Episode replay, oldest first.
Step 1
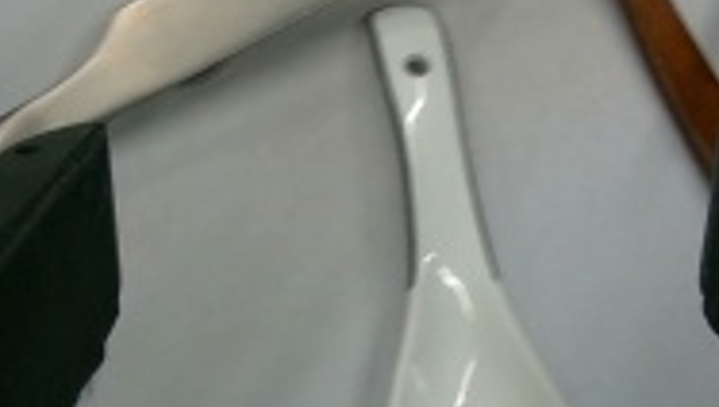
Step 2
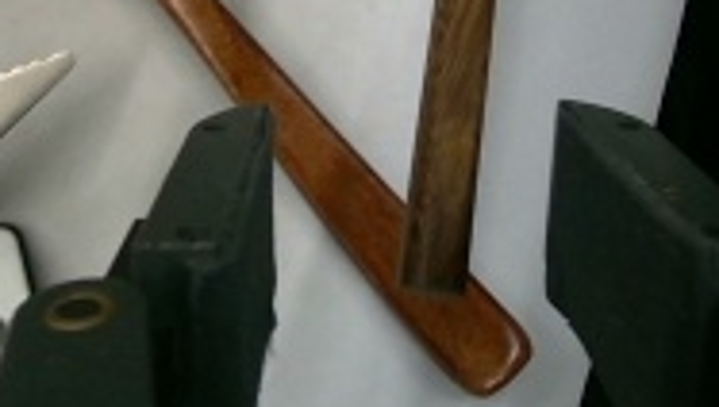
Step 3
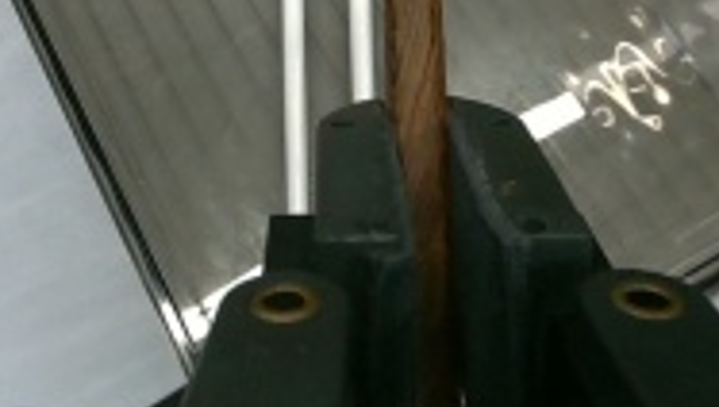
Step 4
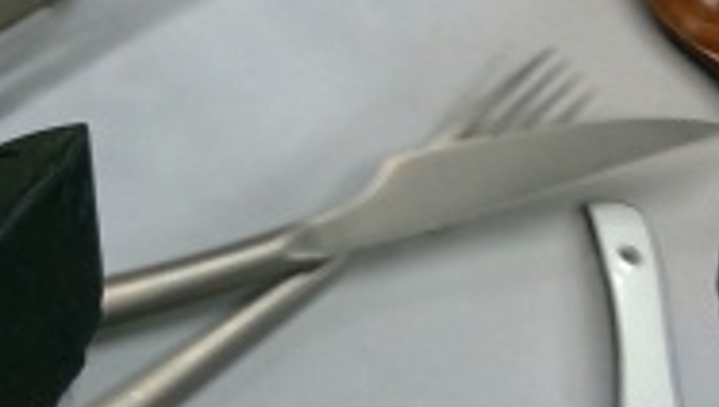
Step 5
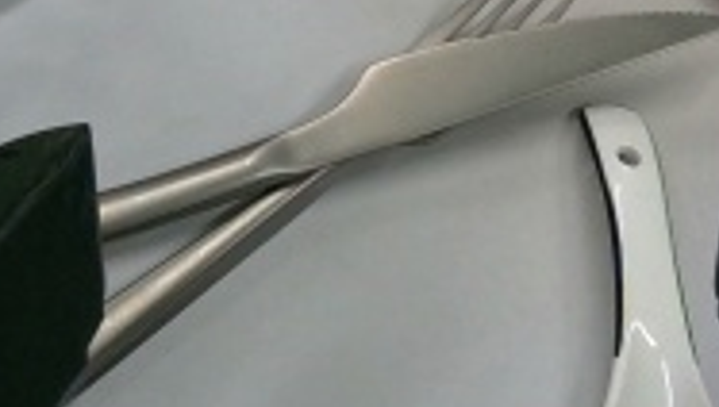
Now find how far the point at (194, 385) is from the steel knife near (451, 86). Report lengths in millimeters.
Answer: Approximately 91 millimeters.
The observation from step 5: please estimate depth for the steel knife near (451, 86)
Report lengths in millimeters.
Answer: Approximately 203 millimeters.
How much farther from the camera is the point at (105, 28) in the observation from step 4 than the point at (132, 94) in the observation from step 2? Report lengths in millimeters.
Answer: 82 millimeters.
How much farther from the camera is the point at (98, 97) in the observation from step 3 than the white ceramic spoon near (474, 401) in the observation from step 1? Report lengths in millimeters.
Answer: 52 millimeters.
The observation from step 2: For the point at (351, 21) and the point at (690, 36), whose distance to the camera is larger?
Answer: The point at (690, 36).
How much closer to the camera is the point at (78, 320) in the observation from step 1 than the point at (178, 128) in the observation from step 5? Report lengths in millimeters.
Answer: 118 millimeters.
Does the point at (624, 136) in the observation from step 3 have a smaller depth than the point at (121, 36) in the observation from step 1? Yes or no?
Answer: No.
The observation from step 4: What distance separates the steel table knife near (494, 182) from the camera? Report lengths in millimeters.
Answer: Approximately 220 millimeters.
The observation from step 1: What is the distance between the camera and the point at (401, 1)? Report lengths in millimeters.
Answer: Approximately 202 millimeters.
